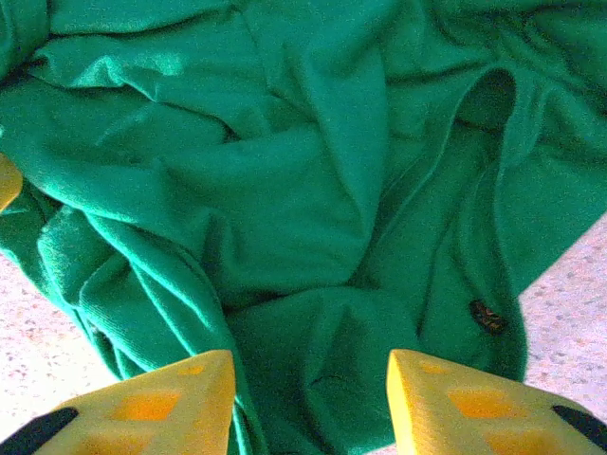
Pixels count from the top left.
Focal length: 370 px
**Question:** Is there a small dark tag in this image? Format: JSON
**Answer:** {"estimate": true}

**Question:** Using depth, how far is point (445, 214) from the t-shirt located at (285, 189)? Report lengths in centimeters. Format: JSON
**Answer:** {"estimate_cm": 8.6}

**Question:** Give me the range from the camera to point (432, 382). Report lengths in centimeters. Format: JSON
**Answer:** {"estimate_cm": 7.2}

